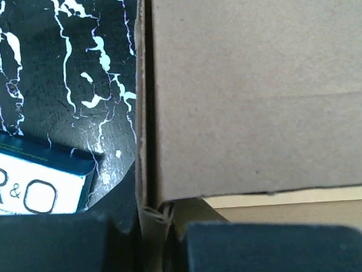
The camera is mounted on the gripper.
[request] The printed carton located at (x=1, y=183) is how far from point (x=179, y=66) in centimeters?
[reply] Just about 20.4 cm.
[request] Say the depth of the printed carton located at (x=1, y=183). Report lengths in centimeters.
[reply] That's 21.8 cm.
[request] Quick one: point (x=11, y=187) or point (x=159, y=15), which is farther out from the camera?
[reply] Farther: point (x=11, y=187)
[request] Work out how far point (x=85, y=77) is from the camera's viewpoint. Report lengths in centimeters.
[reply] Somewhere near 24.8 cm.
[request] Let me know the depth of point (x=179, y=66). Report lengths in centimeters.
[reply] It's roughly 6.9 cm from the lens.
